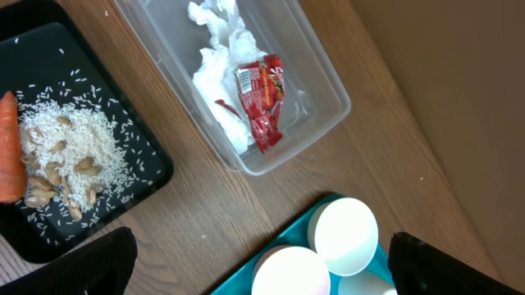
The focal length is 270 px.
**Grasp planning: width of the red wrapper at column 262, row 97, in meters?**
approximately 0.059 m

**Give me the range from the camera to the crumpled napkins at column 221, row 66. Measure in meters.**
approximately 0.372 m

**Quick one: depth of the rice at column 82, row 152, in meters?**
approximately 0.332 m

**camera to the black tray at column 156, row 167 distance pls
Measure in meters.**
approximately 0.372 m

